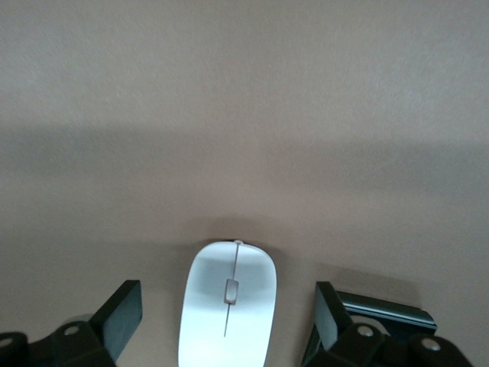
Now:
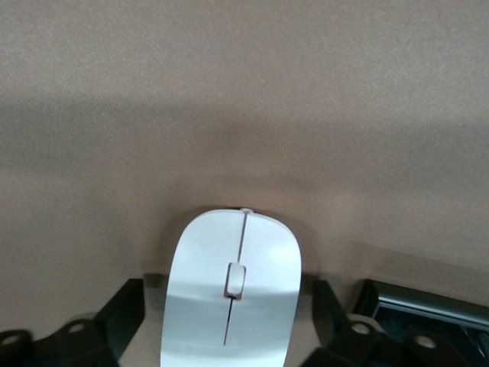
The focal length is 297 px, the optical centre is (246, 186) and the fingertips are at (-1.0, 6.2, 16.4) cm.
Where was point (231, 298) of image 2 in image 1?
[228, 303]
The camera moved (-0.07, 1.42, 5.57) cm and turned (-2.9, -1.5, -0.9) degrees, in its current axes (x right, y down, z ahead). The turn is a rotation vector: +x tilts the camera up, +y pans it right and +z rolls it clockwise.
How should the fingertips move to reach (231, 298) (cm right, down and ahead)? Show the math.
In image 1: (228, 303)
Lens distortion: small
Corrected for the turn = (228, 303) rotated by (2.9, 1.5, 0.9) degrees = (234, 286)
Disparity in y = 286 - 298 = -12 px
Pixels from centre = 286 - 186 = 100 px
Depth = (focal length * move down - pixels from centre * move ahead) / disparity = (297 * 1.42 - 100 * 5.57) / (-12) = (421.74 - 557) / (-12) = -135.26 / (-12) = 11.3 cm
Right of the camera = (x - centre x) * depth / focal length = (231 - 246) * 11.3 / 297 = -0.6 cm
Down from the camera = (y - centre y) * depth / focal length = (298 - 186) * 11.3 / 297 = 4.3 cm
From the fingertips = (right, down, depth) - fingertips = (-0.6, 4.3, 11.3) - (-1.0, 6.2, 16.4) = (0.4, -1.9, -5.1) cm
Would the fingertips close on that exact spot? no
